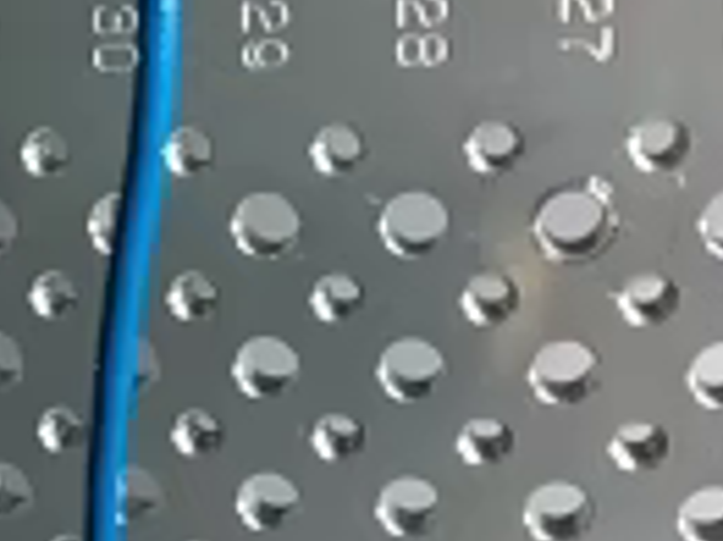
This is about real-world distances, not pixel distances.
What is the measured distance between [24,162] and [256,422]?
49 millimetres

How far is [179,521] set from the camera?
239 mm

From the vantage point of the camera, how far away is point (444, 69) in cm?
22.2

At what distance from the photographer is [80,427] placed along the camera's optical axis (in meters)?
0.24

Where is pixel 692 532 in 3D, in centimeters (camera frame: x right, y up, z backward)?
(4.5, -3.6, -23.4)

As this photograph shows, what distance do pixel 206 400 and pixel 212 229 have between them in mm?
25

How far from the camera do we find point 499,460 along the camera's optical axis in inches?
9.19

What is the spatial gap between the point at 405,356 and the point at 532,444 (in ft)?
0.07

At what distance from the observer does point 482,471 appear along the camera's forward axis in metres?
0.23

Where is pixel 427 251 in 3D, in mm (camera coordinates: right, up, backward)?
(9, 2, -228)

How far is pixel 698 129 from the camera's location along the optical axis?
0.22m

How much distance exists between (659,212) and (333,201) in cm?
4.2

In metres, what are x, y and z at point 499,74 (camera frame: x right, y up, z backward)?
(0.017, 0.025, -0.222)

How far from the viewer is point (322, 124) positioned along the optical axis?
22.5 cm

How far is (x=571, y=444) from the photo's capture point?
0.23 meters

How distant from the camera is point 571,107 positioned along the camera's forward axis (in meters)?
0.22
